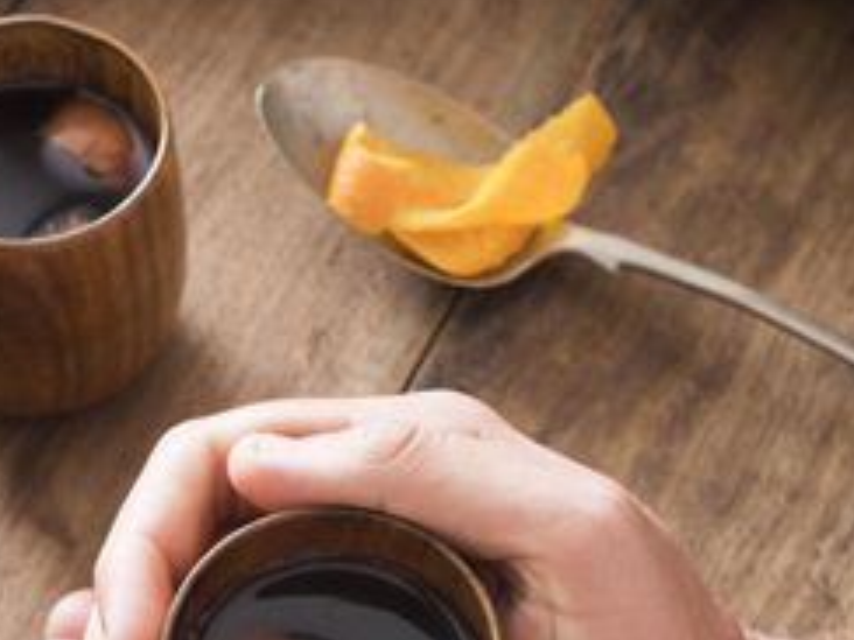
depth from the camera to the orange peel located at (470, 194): 84.9 centimetres
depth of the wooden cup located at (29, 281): 78.3 centimetres
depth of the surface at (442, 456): 71.0 centimetres
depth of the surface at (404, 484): 70.6 centimetres
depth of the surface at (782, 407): 83.1 centimetres
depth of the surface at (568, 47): 88.9 centimetres
